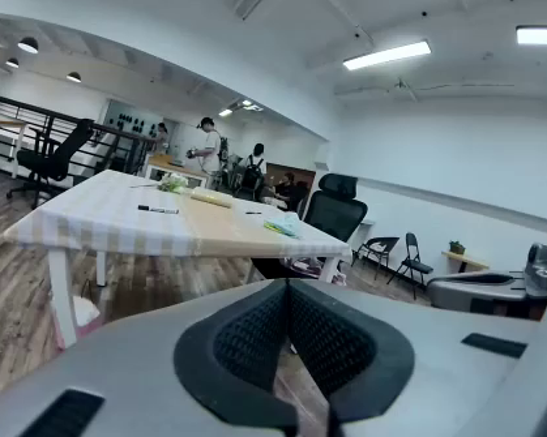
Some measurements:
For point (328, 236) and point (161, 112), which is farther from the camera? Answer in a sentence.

Of point (328, 236) and point (161, 112), the one with the larger depth is point (161, 112).

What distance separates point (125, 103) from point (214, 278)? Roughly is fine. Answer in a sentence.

A string stretched from point (125, 103) to point (214, 278) would measure 18ft.

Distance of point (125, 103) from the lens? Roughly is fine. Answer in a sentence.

From where the picture was taken, point (125, 103) is about 13ft away.

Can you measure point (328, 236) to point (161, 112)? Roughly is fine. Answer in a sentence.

Taking depth into account, point (328, 236) and point (161, 112) are 19ft apart.

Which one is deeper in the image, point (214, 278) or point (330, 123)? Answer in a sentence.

Of point (330, 123) and point (214, 278), the one farther from the camera is point (330, 123).

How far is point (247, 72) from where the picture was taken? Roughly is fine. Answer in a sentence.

Point (247, 72) appears at a camera distance of 9ft.

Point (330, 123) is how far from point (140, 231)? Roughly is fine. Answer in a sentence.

The distance from point (140, 231) to point (330, 123) is 15ft.

